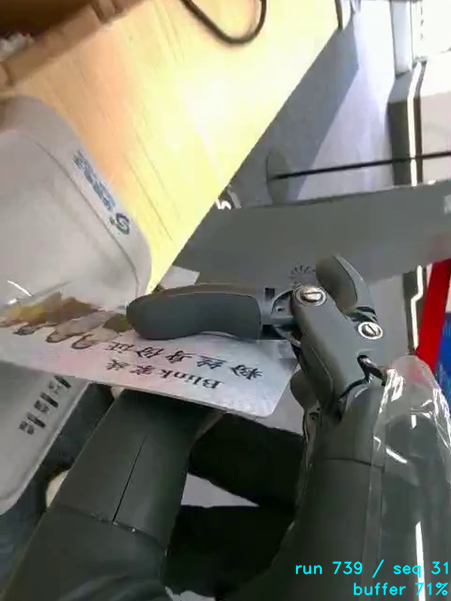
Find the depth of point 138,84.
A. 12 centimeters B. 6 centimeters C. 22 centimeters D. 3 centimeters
C.
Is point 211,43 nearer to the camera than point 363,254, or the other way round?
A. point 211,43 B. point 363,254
A.
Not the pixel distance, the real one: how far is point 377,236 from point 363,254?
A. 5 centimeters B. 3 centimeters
A.
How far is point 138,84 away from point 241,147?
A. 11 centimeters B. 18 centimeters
A.
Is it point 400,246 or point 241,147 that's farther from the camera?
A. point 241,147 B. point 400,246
B.
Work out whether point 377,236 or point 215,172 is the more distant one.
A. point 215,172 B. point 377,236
B.
